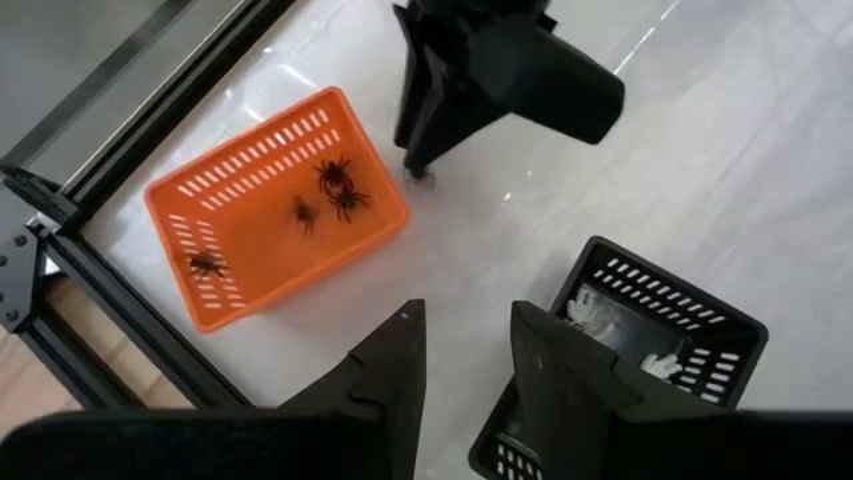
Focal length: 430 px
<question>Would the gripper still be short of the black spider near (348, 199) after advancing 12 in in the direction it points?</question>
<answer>No.</answer>
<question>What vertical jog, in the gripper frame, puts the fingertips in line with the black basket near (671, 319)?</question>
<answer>Down: 3.5 in.</answer>
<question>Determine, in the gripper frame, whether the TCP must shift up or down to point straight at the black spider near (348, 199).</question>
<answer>Down.</answer>
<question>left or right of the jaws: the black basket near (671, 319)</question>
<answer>Right.</answer>
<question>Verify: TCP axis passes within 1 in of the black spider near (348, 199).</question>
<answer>No.</answer>
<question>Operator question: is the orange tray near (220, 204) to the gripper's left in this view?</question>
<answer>Yes.</answer>
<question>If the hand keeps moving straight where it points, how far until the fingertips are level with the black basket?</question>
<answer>Around 6.2 in.</answer>
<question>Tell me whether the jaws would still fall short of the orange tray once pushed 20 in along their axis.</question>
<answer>No.</answer>
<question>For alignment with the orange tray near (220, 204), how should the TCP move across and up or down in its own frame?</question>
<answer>Left: 6.8 in and down: 1.1 in.</answer>
